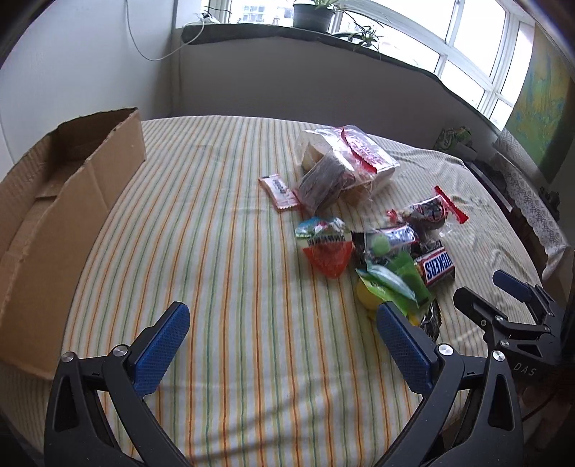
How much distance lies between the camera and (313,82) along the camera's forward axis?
581mm

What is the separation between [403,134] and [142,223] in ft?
3.087

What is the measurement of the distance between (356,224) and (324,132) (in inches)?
3.87

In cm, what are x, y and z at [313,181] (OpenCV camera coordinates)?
(2.3, -4.5, 16.7)

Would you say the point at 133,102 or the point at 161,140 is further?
the point at 133,102

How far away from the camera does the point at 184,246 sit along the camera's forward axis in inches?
5.72

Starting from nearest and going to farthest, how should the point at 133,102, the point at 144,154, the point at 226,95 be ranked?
the point at 144,154 < the point at 133,102 < the point at 226,95

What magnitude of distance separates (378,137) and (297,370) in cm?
38.7

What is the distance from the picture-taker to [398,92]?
1.960ft

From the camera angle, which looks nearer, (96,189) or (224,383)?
(224,383)

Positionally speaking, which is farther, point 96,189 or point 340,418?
point 96,189

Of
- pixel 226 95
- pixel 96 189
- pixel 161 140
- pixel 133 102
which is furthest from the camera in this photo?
pixel 226 95

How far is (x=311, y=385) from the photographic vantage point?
102mm

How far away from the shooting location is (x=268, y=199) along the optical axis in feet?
0.630

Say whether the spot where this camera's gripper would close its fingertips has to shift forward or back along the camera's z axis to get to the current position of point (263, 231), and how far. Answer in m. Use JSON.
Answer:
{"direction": "forward", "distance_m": 0.037}

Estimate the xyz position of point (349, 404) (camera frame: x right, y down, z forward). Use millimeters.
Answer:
(38, 94, 96)

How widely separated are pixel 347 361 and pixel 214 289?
0.093 meters

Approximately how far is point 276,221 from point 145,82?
0.562 metres

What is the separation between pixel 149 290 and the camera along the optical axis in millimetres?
120

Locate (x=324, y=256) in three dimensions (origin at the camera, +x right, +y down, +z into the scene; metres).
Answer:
(0.027, 0.011, 0.145)

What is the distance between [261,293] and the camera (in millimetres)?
135

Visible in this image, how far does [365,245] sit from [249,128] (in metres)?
0.229

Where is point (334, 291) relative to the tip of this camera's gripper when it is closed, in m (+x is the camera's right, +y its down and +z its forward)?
(0.034, 0.001, 0.013)

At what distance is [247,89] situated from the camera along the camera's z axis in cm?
58.8

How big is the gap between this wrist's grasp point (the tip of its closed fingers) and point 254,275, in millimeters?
24

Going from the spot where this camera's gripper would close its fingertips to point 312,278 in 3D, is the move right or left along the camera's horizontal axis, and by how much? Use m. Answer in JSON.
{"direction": "right", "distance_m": 0.020}

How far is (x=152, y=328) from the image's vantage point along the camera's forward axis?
0.077 meters
